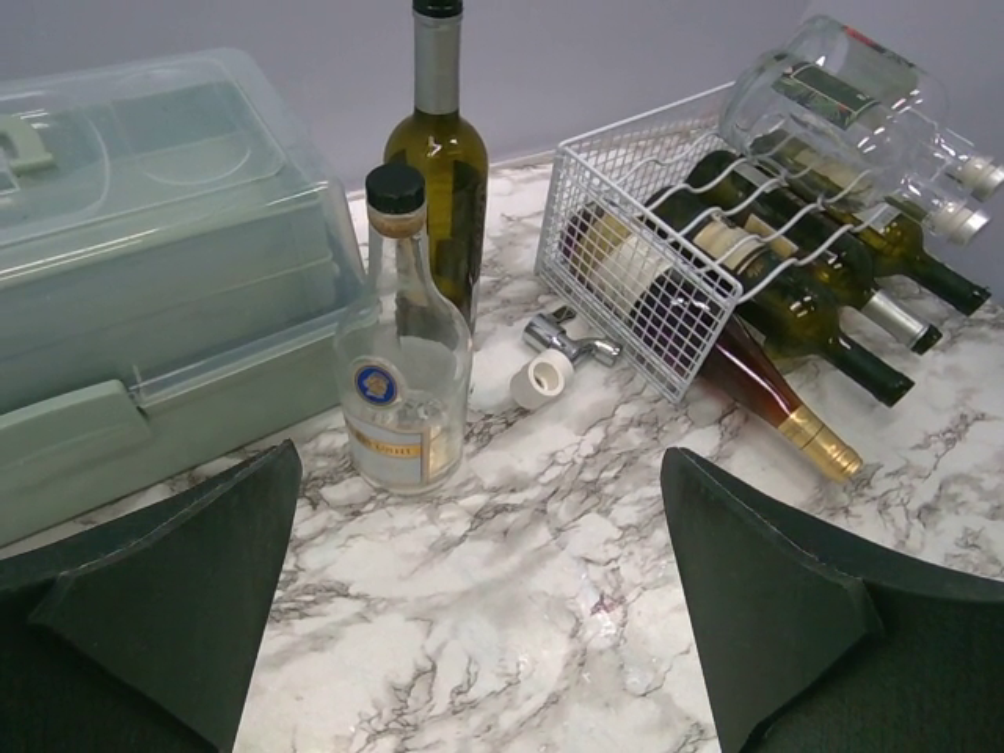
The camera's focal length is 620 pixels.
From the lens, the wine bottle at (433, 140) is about 39.7cm away.
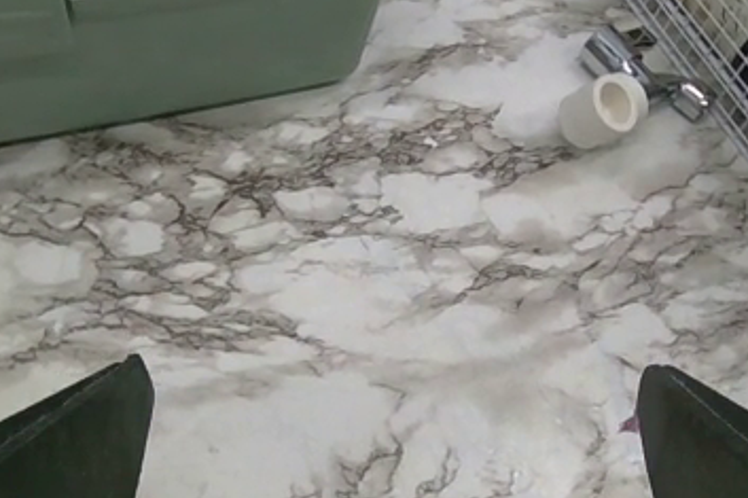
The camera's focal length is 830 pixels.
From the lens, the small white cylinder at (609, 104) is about 47.8cm away.
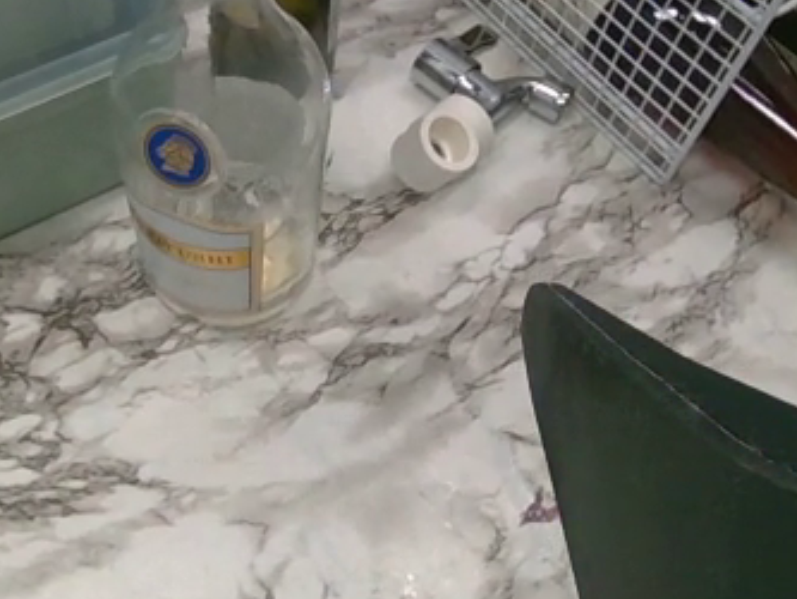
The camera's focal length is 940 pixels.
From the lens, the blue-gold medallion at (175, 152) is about 34.5cm away.
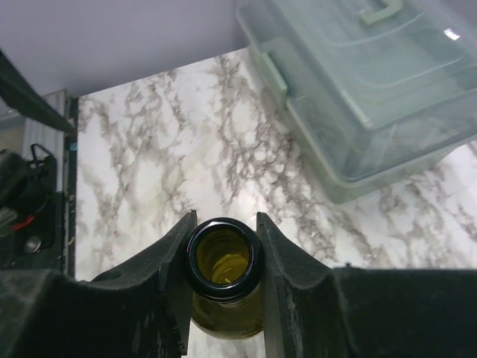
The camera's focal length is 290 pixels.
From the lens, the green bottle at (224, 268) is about 13.1cm away.
